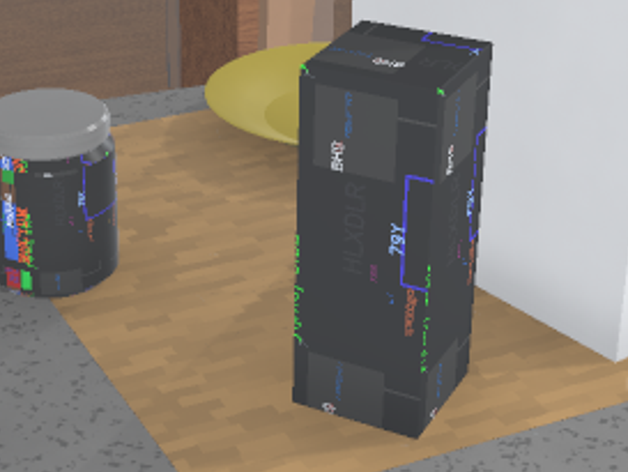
The jar at pixel (49, 192) appears at a camera distance of 34 in.
The distance separating the box at pixel (387, 222) and the spot at (491, 298) is roughly 7 in.
The depth of the box at pixel (387, 222) is 29 in.
The depth of the spot at (491, 298) is 36 in.
The distance from the camera to the spot at (263, 166) is 42 in.
The photo places the spot at (610, 148) at a depth of 32 in.
